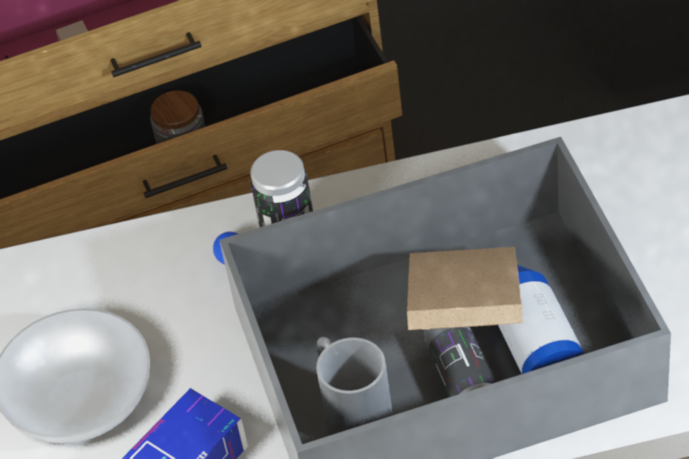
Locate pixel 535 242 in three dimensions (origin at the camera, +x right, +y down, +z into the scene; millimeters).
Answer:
(219, 14, 2168)

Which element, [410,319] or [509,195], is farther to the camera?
[509,195]

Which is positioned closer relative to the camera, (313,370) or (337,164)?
(313,370)

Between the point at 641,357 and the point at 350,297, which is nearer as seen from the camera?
the point at 641,357

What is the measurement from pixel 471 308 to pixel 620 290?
216 millimetres

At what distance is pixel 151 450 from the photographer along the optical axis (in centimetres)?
196.8

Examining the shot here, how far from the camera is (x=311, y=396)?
2.06 metres

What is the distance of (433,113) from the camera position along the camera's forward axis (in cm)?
364.4

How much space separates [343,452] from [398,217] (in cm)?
33.2

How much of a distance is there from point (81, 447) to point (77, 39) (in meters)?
0.95

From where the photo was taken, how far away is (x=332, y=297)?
2143 mm

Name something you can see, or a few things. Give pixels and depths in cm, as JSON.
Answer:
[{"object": "box", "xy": [463, 288], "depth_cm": 195.6}]

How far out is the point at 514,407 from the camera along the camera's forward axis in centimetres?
192.8

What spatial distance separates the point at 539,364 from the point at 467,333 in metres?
0.10

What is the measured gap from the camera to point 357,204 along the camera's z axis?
207.9cm

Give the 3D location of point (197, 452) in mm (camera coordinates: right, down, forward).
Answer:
(-153, 232, 1960)

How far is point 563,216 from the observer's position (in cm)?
218.2

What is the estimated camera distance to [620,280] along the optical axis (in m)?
2.02
